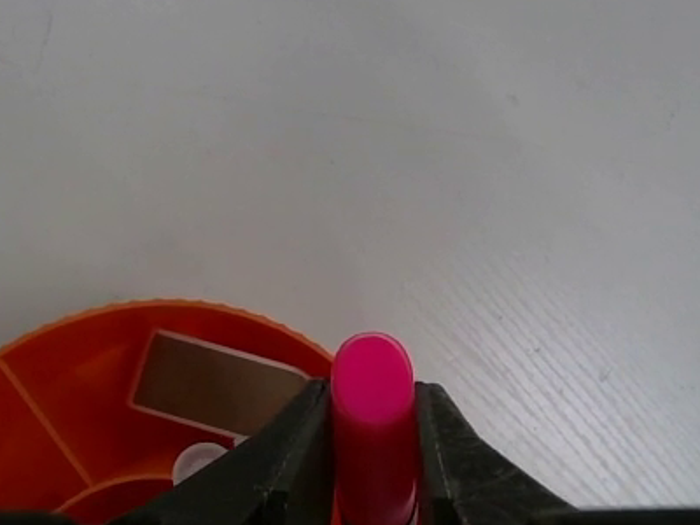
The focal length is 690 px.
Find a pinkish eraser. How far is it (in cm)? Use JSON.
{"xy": [214, 382], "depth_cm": 21.0}
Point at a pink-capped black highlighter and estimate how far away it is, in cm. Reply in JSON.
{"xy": [375, 434], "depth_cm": 12.7}
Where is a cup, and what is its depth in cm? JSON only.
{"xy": [32, 417], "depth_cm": 20.2}
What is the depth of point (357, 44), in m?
0.302
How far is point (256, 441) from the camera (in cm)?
10.6
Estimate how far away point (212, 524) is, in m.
0.073
